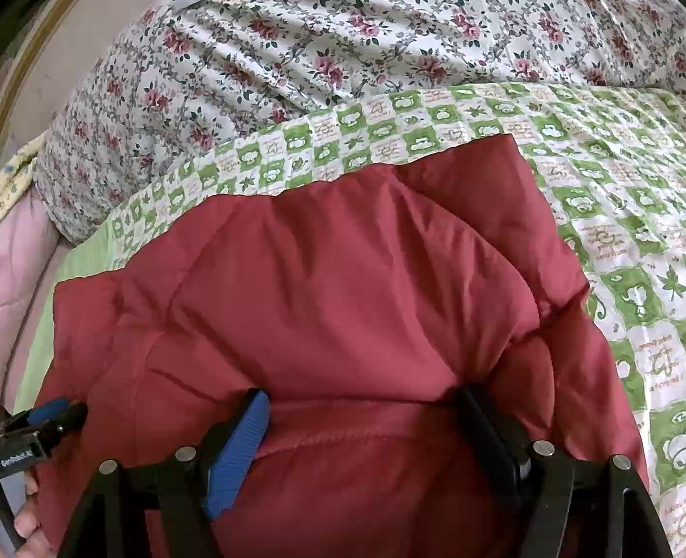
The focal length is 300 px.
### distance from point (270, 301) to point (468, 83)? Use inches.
17.2

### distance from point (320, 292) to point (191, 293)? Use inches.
2.7

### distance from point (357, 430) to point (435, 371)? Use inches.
1.4

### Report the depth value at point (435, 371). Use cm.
10.2

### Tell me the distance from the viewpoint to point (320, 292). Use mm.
115

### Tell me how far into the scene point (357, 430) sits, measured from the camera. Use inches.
3.8

